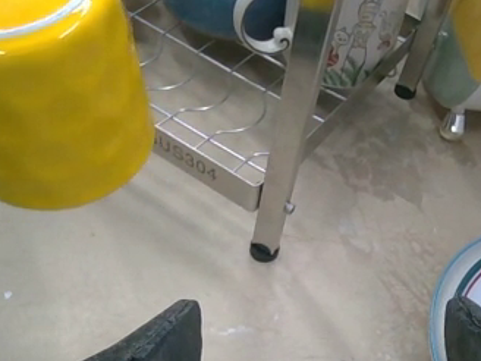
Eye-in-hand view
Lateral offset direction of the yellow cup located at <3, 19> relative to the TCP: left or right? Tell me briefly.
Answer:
Relative to the gripper, the yellow cup located at <3, 19> is on the left.
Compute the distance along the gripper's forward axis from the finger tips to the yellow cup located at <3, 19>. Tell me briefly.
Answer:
The approach-axis offset between the TCP and the yellow cup located at <3, 19> is 0.106 meters.
